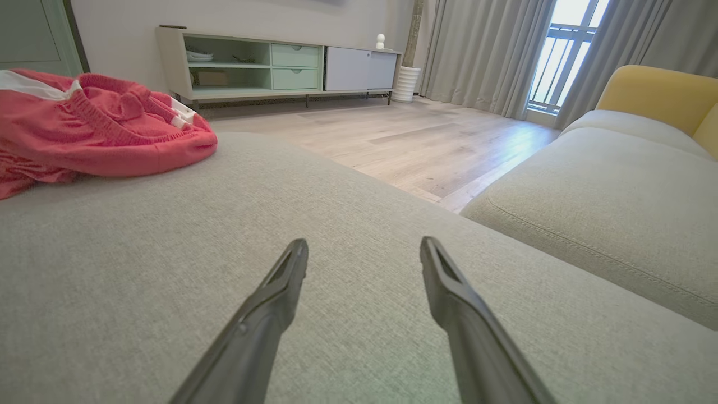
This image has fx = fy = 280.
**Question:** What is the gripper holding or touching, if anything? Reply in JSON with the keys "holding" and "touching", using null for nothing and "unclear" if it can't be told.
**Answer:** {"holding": null, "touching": "unclear"}

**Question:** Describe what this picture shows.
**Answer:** A gripper's two fingers are over a grey fabric surface with a crumpled pink-red garment on it, in a living room with a low cabinet, a sofa and grey curtains by a window.

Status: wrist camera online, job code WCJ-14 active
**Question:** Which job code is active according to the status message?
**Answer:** WCJ-14

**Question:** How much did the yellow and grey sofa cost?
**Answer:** The photo can't show what the sofa cost.

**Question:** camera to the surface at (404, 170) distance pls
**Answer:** 1.42 m

